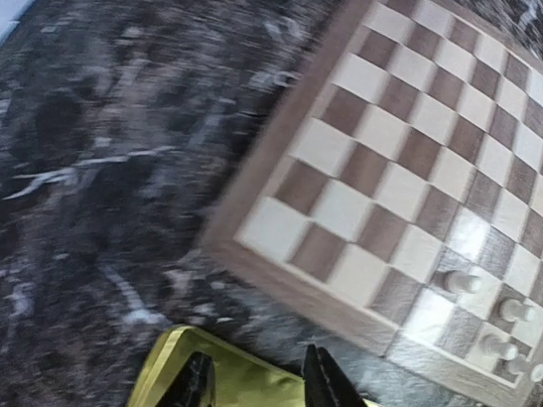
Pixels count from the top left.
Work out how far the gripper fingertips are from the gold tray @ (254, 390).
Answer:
5.9 inches.
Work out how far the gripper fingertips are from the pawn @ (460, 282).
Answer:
6.7 inches.
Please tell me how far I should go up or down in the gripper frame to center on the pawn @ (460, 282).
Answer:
Down: 2.0 inches.
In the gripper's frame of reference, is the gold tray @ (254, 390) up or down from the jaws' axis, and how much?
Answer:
Down: 5.2 inches.
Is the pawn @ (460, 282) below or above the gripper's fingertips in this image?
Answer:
Above.
